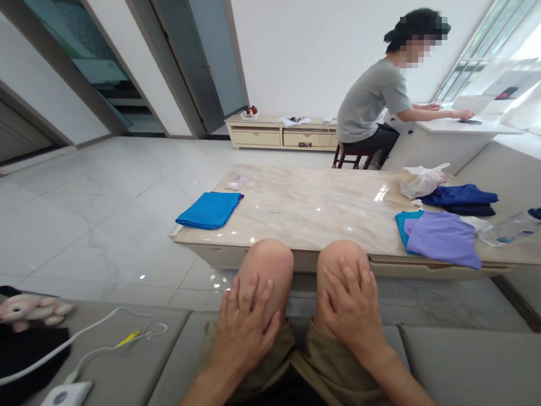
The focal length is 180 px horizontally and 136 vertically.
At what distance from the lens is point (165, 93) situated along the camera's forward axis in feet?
7.422

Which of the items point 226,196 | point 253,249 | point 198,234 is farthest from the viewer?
point 226,196

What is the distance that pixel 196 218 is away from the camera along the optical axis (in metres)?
0.727

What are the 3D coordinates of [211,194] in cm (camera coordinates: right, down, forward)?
(-26.9, -4.9, 86.7)

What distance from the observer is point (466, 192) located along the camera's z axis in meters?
0.677

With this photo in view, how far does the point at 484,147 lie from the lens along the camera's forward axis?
874 millimetres

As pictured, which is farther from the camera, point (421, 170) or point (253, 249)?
point (421, 170)

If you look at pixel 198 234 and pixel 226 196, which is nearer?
pixel 198 234

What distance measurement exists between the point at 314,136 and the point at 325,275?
2.096m

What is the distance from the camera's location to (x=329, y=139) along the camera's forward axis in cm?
201.9

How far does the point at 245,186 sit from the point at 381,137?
45.09 inches

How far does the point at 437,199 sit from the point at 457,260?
15.27 inches

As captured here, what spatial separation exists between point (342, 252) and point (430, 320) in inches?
33.42

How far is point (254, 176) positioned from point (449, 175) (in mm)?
1249

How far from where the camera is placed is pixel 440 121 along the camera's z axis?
940 mm

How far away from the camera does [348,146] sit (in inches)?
50.83

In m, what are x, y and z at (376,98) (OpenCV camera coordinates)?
(0.633, -0.830, 0.974)

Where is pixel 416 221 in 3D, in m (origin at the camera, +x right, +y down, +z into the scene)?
(0.541, 0.094, 0.582)

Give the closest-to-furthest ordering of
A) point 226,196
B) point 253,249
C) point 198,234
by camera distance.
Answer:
point 253,249
point 198,234
point 226,196

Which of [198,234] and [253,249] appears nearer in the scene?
[253,249]

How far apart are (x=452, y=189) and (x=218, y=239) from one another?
1059mm

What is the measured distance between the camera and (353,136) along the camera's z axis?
1.188 m

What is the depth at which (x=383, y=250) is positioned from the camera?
0.552 meters
